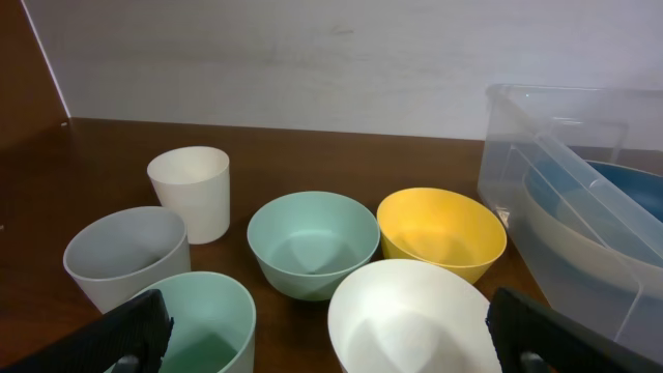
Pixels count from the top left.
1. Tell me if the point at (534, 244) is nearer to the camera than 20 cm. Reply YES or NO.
NO.
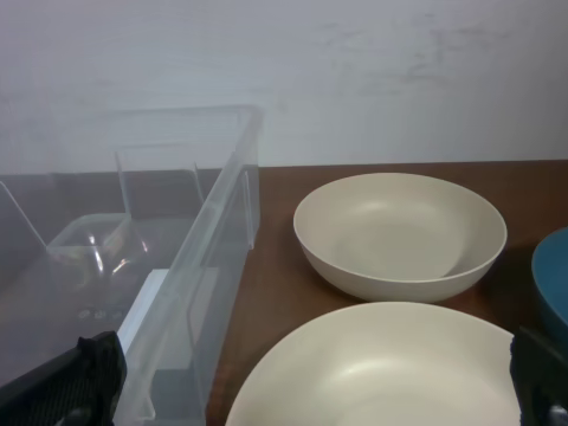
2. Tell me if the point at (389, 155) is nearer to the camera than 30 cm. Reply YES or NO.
NO.
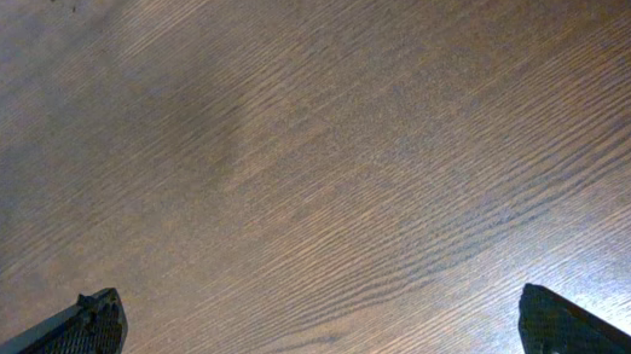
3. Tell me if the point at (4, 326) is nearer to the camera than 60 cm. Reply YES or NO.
YES.
